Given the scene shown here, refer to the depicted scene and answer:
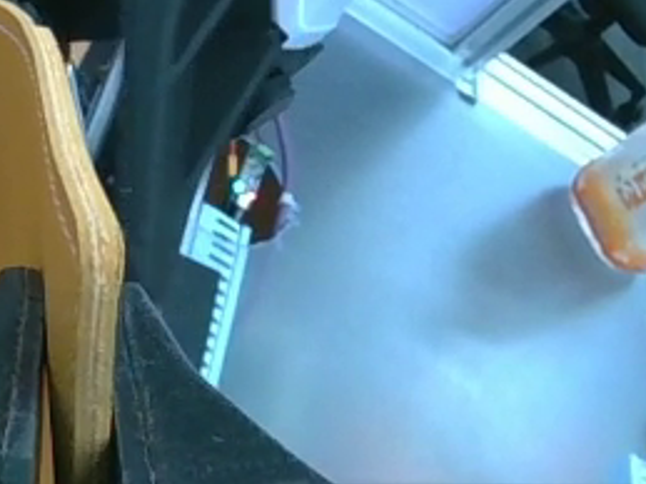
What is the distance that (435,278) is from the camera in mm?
827

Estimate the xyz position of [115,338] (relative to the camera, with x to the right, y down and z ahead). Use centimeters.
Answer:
(-2.2, 1.0, 11.3)

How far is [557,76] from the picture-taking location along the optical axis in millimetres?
2783

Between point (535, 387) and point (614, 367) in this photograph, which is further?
point (614, 367)

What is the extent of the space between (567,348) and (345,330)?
0.221 meters

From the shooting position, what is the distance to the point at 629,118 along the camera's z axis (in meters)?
2.819

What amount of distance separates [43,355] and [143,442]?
0.105 ft

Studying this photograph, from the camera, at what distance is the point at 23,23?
126mm

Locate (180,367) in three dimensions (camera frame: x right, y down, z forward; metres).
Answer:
(-0.014, 0.012, 0.107)

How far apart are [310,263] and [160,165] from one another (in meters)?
0.586

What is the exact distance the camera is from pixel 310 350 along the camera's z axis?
0.708m

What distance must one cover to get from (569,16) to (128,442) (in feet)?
8.951

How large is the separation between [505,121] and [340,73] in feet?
0.615

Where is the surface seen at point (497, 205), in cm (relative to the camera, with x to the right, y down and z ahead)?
(13.5, -3.1, 92.6)

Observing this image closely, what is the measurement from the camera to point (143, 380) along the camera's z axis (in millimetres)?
103

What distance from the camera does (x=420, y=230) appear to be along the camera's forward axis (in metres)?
0.844

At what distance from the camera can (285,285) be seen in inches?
28.53

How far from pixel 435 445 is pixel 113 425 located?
2.136 ft

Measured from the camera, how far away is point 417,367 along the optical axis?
0.766 metres
